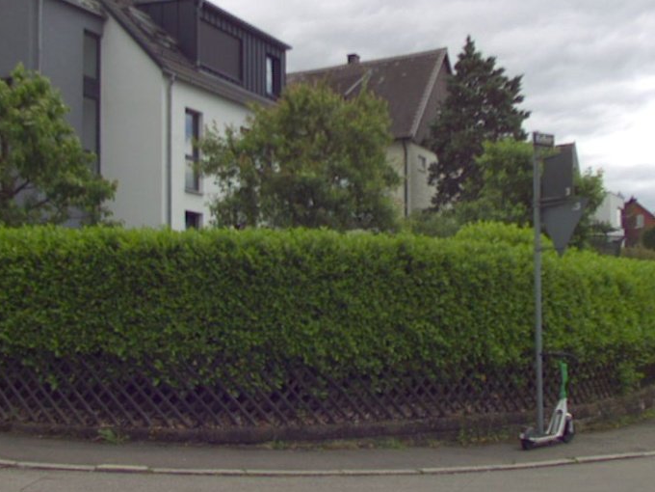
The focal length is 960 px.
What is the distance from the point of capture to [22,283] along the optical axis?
11.0 m

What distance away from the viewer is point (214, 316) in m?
11.0

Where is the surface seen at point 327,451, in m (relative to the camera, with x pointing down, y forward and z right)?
(2.31, 11.08, -0.01)

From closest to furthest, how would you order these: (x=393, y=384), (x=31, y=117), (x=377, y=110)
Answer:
(x=393, y=384) → (x=31, y=117) → (x=377, y=110)

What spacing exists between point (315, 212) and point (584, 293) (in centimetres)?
419

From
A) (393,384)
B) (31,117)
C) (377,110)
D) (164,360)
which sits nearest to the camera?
(164,360)

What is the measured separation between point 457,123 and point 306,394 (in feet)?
94.9

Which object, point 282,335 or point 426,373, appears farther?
point 426,373

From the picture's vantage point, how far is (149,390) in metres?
11.5

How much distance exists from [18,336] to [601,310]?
847 cm

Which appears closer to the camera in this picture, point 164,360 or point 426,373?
point 164,360

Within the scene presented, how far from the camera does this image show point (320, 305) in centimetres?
1146

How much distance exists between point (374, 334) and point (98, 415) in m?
3.42

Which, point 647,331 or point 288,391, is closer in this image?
point 288,391

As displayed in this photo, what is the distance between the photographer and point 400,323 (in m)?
12.0

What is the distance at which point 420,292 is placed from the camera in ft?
40.0

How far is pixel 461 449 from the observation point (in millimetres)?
12025

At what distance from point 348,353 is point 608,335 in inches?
197

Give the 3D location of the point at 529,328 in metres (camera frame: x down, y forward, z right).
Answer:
(1.09, 13.18, 2.70)

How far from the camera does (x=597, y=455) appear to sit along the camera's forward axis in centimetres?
1199

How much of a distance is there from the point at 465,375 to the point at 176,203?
15570 mm

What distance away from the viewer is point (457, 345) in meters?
12.3

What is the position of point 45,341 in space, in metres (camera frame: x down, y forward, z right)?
(1.08, 10.94, -3.29)
